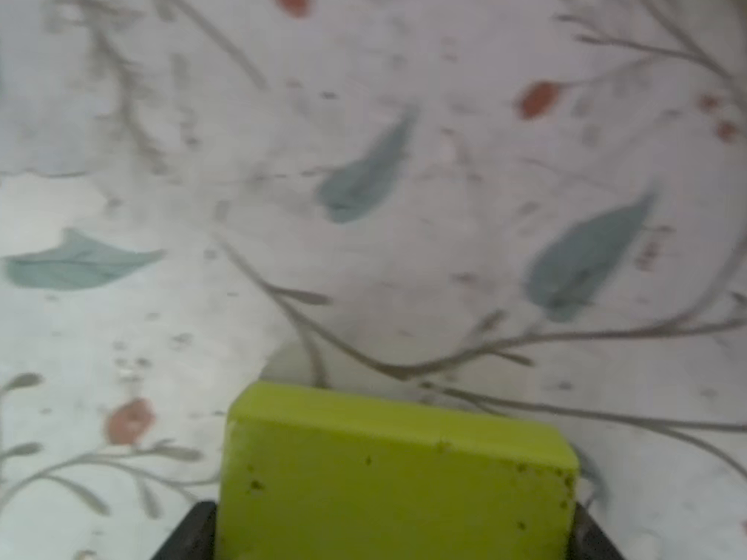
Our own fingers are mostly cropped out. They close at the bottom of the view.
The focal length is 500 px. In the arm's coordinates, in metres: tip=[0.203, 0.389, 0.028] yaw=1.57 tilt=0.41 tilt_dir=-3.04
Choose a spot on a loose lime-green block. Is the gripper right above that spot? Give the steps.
Loose lime-green block: at (398, 507)
Spot straight below the gripper: (389, 535)
Gap right in the picture: about 0.002 m
Gap up in the picture: about 0.011 m
Picture right, in the arm's axes = (cos(yaw), sin(yaw)) = (cos(1.57), sin(1.57)) = (0.001, 1.000)
Picture up, in the arm's axes = (-sin(yaw), cos(yaw)) = (-1.000, 0.001)
Move = gap right * picture right + gap up * picture up = 0.002 * (0.001, 1.000) + 0.011 * (-1.000, 0.001) = (-0.011, 0.002) m
New position = tip + move = (0.203, 0.389) + (-0.011, 0.002) = (0.192, 0.391) m
Distance to move = sqrt((-0.011)^2 + 0.002^2) = 0.011 m
Lined up (within 0.02 m)? 0.011 < 0.02, so yes
